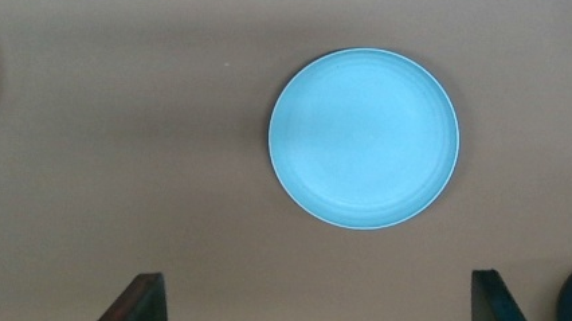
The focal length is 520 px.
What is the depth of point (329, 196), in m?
0.580
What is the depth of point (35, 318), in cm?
62.9
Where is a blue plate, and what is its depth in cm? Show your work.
Position in the image: (365, 128)
Edge pixels: (269, 139), (458, 139)
Apparent size = 458 - 269 = 189 px
Physical size ≈ 20.3 cm
Depth = focal length × physical size / apparent size = 520 × 20.3 / 189 = 55.9 cm
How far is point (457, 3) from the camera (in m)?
0.542
